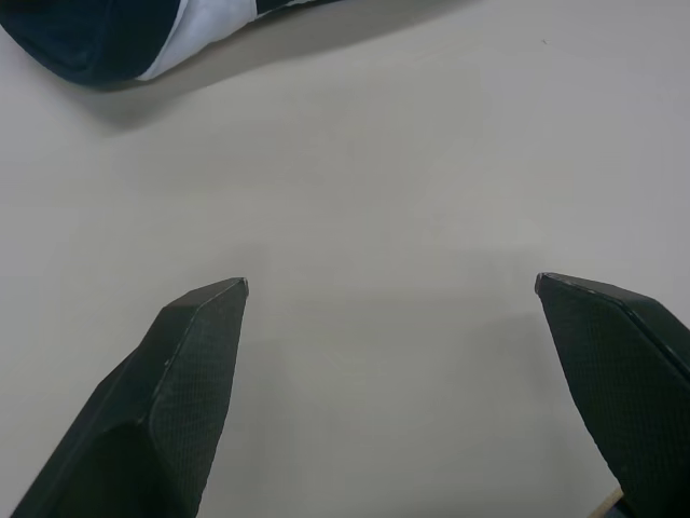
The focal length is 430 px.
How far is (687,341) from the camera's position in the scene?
0.063m

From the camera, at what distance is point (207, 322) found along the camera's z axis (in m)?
0.076

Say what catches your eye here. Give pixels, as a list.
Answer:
- jacket (129, 42)

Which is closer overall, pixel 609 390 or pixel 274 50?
pixel 609 390

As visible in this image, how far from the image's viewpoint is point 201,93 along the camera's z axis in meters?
0.176

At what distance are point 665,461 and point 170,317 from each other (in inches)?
3.13

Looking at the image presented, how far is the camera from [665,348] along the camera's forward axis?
0.062 metres

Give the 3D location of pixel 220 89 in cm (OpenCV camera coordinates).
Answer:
(-5.2, -7.1, 17.5)

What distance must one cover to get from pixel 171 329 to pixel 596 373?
2.96 inches

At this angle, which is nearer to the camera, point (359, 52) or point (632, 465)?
point (632, 465)

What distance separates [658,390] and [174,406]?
72 mm

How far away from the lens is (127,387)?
59 millimetres

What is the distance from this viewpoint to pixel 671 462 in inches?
2.38

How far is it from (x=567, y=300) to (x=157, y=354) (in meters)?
0.079

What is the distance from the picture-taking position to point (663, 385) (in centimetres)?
6.1

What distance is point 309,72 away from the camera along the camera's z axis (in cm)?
17.0

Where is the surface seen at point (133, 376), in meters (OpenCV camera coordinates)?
(-0.030, 0.017, 0.061)
